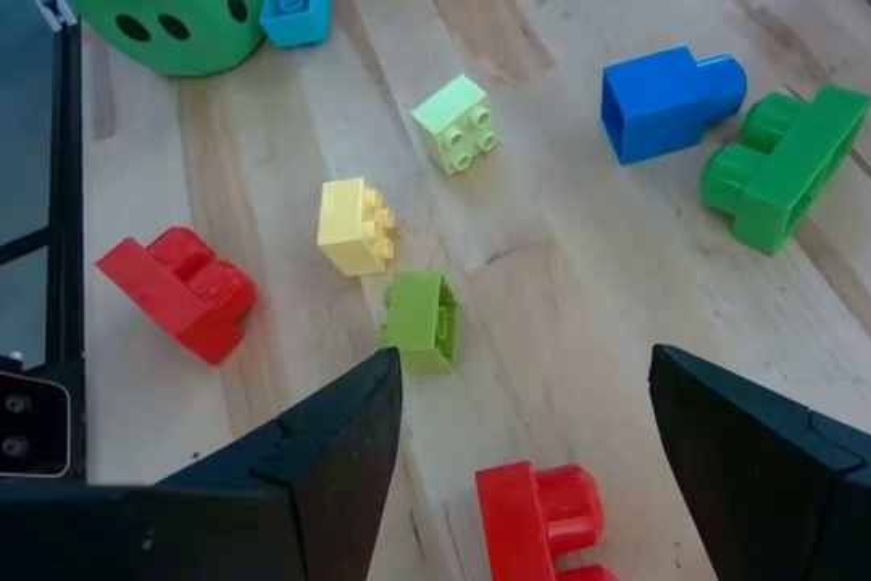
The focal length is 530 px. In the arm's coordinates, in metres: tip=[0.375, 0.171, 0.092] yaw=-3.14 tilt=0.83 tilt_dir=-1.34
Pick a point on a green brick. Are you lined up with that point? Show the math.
Green brick: at (768, 175)
Where the gripper would land if lowered straight down: (582, 447)
Error right in the picture ≈ 0.078 m
Error up in the picture ≈ 0.092 m
Picture right, in the arm's axes = (cos(yaw), sin(yaw)) = (cos(-3.14), sin(-3.14)) = (-1.000, -0.002)
Picture up, in the arm's axes = (-sin(yaw), cos(yaw)) = (0.002, -1.000)
Move = error right × picture right + error up × picture up = 0.078 × (-1.000, -0.002) + 0.092 × (0.002, -1.000) = (-0.078, -0.092) m
New position = tip + move = (0.375, 0.171) + (-0.078, -0.092) = (0.297, 0.079) m
Distance to move = √((-0.078)² + (-0.092)²) = 0.121 m
Lined up (within 0.02 m)? 0.121 ≥ 0.02, so no
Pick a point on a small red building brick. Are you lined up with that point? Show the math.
Small red building brick: at (194, 292)
Where the gripper would land if lowered straight down: (582, 447)
Error right in the picture ≈ -0.154 m
Error up in the picture ≈ 0.061 m
Picture right, in the arm's axes = (cos(yaw), sin(yaw)) = (cos(-3.14), sin(-3.14)) = (-1.000, -0.002)
Picture up, in the arm's axes = (-sin(yaw), cos(yaw)) = (0.002, -1.000)
Move = error right × picture right + error up × picture up = -0.154 × (-1.000, -0.002) + 0.061 × (0.002, -1.000) = (0.154, -0.061) m
New position = tip + move = (0.375, 0.171) + (0.154, -0.061) = (0.529, 0.110) m
Distance to move = √(0.154² + (-0.061)²) = 0.166 m
Lined up (within 0.02 m)? 0.166 ≥ 0.02, so no
